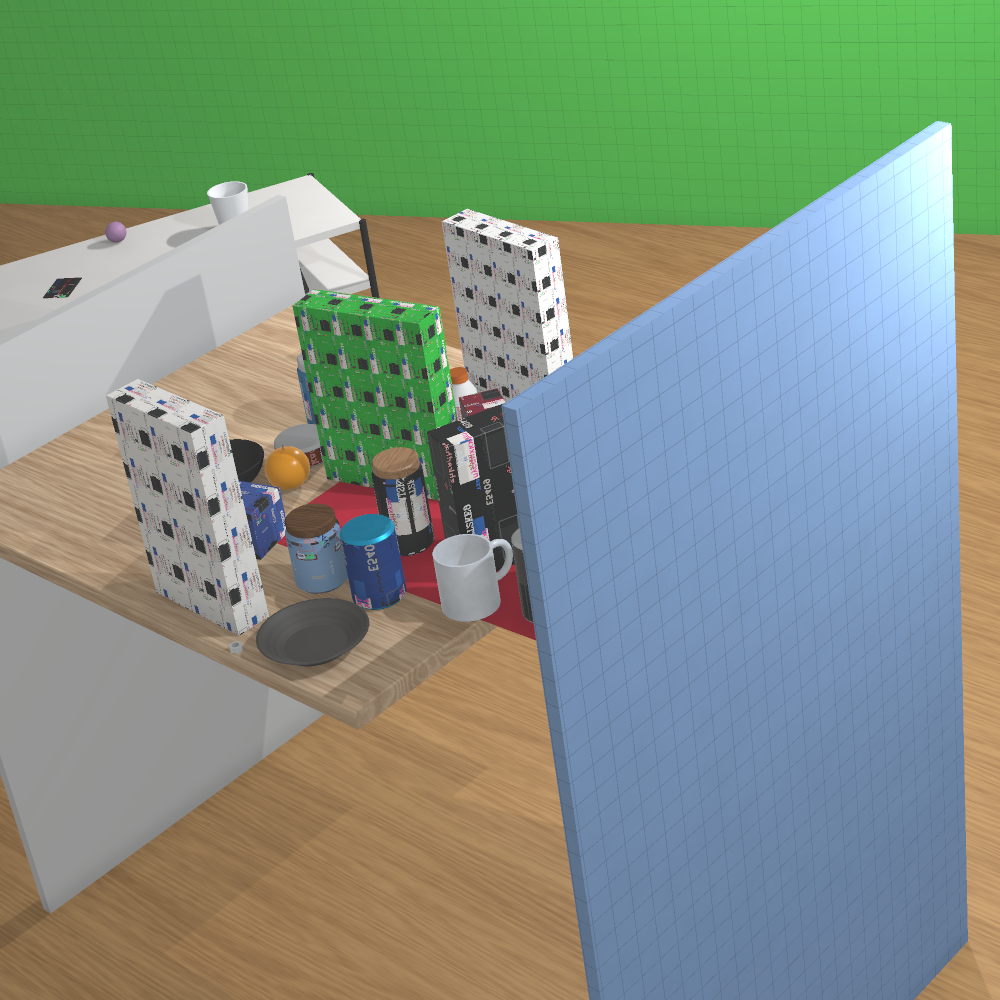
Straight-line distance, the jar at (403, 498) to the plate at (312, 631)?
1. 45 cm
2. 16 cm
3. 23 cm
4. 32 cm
3
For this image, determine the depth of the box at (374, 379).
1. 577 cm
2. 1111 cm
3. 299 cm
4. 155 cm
3
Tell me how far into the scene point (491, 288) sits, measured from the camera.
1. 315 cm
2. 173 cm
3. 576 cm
1
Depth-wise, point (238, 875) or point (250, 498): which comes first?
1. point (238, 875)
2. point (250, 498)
2
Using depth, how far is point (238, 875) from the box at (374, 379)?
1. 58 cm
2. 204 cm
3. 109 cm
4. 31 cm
3
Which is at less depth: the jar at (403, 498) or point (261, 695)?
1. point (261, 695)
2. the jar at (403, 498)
2
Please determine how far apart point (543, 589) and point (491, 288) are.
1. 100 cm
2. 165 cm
1
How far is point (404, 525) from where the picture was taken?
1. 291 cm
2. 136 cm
1
